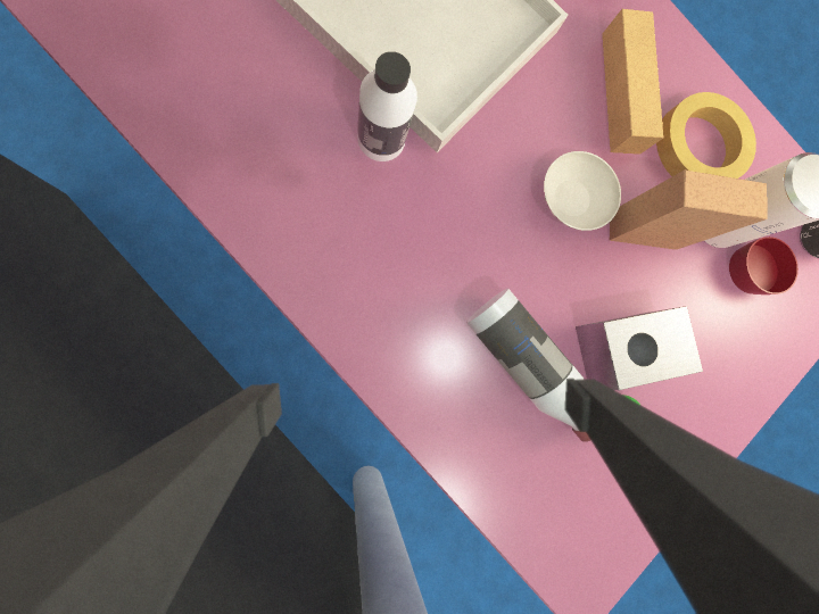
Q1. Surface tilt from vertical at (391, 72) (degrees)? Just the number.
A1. 90

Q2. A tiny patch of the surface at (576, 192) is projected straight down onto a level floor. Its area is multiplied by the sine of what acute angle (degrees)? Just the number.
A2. 90

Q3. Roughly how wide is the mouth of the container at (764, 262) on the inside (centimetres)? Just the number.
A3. 6.4

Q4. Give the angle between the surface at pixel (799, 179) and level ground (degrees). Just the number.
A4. 0

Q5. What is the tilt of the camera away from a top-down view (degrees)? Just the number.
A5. 11

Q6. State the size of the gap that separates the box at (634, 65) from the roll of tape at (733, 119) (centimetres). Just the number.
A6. 2.3

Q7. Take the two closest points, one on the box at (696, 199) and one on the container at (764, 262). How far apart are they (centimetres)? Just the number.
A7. 6.7

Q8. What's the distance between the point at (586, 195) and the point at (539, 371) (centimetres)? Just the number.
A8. 22.5

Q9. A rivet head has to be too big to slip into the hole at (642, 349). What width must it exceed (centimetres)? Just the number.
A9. 3.4

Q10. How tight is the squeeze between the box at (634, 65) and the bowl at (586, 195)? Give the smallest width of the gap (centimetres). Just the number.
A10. 3.5

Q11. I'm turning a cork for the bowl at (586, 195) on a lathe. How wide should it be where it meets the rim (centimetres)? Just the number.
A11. 8.7

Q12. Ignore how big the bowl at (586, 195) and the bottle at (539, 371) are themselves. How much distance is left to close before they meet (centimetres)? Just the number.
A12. 9.9

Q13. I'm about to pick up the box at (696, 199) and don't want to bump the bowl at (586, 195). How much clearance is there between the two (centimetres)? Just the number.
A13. 0.5

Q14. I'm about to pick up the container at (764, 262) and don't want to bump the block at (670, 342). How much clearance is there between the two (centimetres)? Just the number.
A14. 11.3

